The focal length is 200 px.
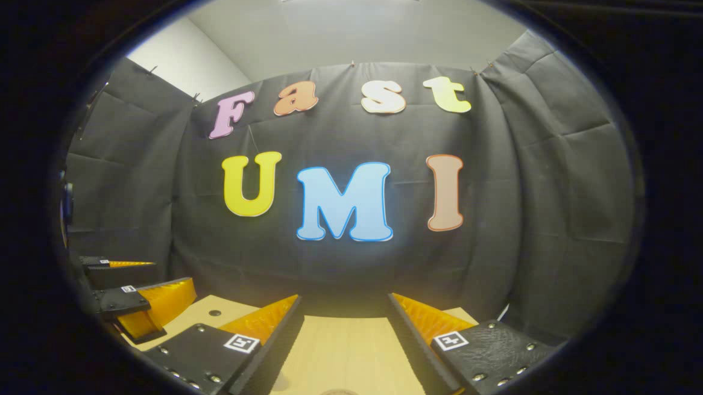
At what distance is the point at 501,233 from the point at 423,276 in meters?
0.393

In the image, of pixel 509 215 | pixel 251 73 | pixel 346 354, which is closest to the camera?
pixel 346 354

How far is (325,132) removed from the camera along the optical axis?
74.5 cm

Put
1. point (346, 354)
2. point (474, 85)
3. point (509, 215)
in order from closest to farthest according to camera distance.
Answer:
point (346, 354) < point (509, 215) < point (474, 85)

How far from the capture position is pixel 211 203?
0.739 metres

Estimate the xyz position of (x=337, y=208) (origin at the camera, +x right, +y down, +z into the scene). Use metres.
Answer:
(-0.050, 0.045, 0.682)

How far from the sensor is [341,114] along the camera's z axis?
0.753 metres

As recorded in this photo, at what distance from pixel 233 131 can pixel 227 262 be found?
0.722 m

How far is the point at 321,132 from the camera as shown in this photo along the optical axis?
0.746 meters

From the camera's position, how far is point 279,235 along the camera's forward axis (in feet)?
2.274

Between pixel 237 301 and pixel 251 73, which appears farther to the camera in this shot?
pixel 251 73

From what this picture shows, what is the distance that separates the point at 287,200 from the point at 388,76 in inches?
32.79

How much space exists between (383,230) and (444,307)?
475mm

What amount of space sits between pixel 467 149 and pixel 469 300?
728 millimetres

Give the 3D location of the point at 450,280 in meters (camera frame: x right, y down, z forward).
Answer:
(0.388, 0.362, 0.617)

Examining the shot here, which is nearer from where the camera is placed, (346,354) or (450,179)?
(346,354)

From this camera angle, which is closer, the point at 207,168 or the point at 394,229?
the point at 394,229

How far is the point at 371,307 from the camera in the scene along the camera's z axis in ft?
2.056

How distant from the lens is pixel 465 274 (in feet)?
2.014

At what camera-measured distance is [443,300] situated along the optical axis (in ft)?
2.003

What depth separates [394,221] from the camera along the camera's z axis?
2.168ft

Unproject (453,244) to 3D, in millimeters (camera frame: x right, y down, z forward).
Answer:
(383, 193, 635)

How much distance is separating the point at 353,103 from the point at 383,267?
0.767 m
